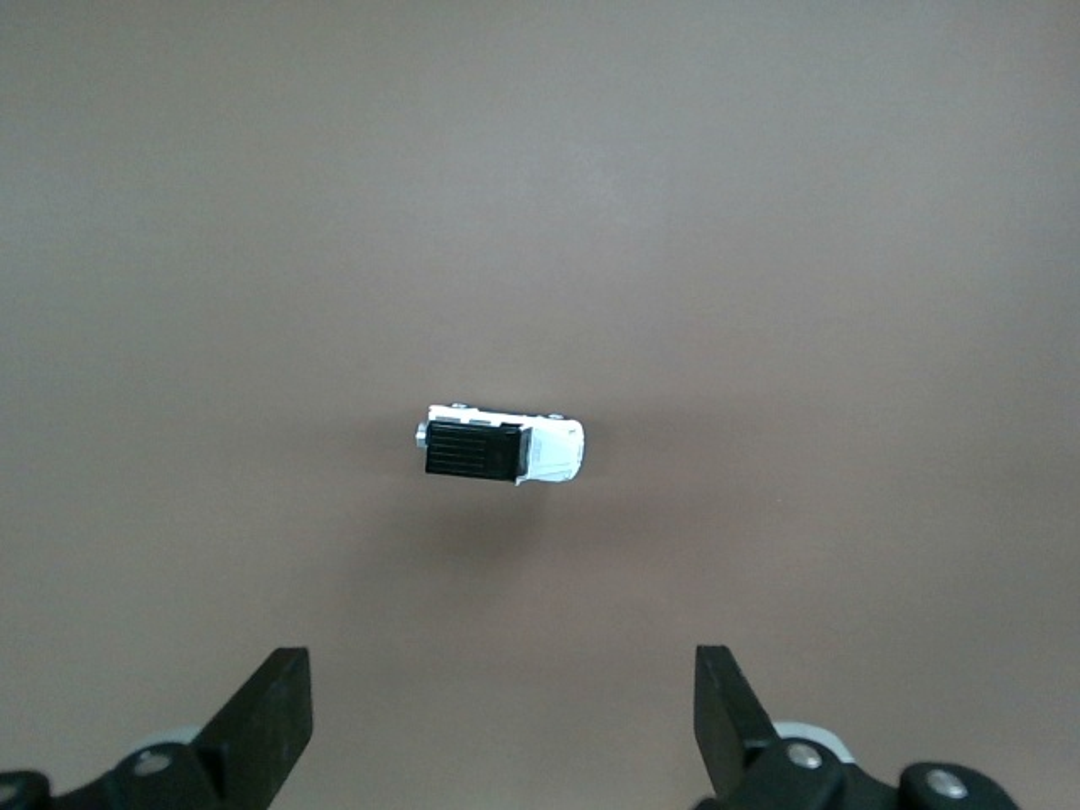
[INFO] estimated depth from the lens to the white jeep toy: 49.9 centimeters
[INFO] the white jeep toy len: 13.3 centimeters
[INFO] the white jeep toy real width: 5.1 centimeters
